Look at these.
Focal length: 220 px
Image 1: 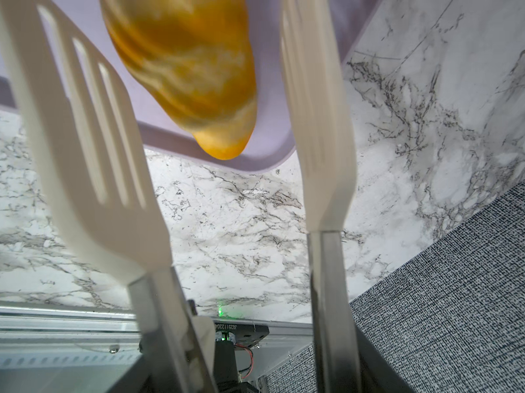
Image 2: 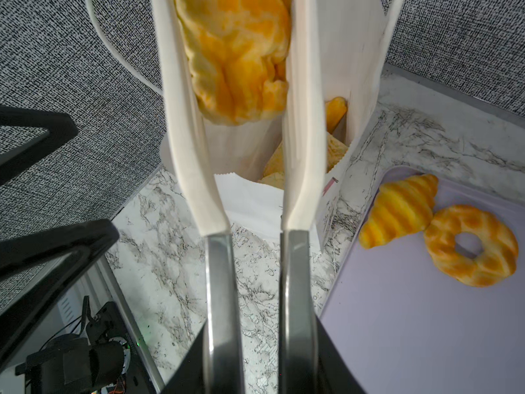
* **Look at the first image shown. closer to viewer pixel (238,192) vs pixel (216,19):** pixel (216,19)
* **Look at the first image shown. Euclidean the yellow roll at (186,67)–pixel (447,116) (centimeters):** 23.4
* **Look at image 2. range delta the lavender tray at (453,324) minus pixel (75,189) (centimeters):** -21.0
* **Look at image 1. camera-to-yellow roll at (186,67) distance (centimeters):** 9.1
